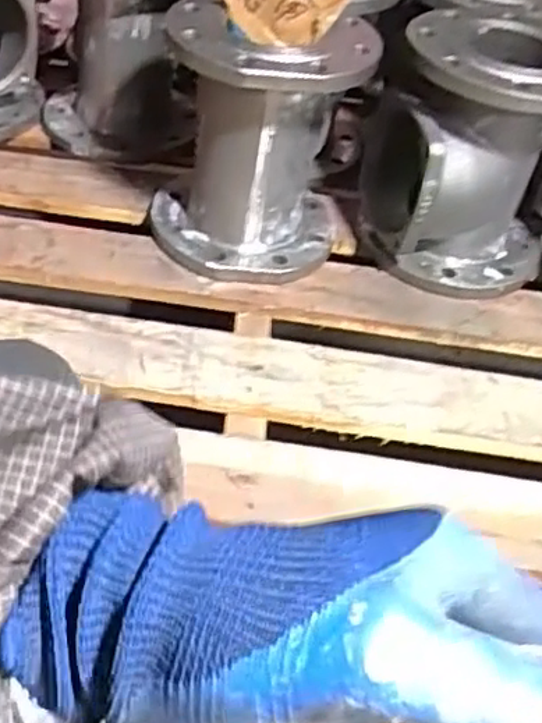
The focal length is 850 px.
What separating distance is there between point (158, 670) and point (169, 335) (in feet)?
2.207

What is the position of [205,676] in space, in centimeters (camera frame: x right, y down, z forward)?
(-1.5, 6.9, 18.7)

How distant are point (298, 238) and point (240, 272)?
0.083m

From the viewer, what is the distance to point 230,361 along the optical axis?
0.839 meters

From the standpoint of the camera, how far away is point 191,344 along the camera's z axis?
0.847 m

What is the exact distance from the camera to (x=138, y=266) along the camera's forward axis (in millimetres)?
927

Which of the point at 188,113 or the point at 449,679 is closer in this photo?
the point at 449,679

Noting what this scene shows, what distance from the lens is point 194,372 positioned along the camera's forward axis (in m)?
0.830

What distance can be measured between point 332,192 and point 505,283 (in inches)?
9.69

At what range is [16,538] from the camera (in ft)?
0.624

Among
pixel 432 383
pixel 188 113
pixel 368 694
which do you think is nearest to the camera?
pixel 368 694

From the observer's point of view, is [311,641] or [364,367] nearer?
[311,641]

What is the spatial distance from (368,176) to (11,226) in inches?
17.01

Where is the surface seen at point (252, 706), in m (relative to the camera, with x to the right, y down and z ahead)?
(-0.004, 0.074, 0.185)

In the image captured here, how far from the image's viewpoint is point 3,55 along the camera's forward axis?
1020 mm

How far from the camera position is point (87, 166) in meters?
1.059

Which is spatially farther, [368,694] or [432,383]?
[432,383]

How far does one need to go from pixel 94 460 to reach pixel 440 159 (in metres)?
0.709

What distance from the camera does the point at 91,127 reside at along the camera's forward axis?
108.6 centimetres

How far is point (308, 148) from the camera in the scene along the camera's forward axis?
0.893m

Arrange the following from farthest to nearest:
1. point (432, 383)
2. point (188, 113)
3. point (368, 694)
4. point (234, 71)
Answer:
point (188, 113) > point (432, 383) > point (234, 71) > point (368, 694)

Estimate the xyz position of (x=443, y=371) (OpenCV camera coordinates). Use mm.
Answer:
(170, 9, 865)

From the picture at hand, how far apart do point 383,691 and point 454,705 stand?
14 millimetres
